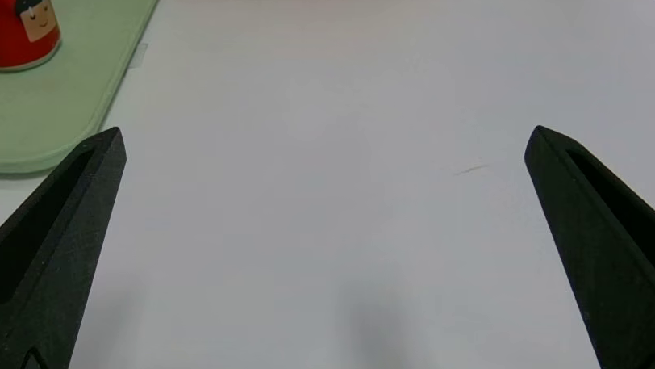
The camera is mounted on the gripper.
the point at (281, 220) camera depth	241 mm
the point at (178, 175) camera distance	256 mm
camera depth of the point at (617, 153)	297 mm
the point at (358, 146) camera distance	283 mm
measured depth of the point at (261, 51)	344 mm
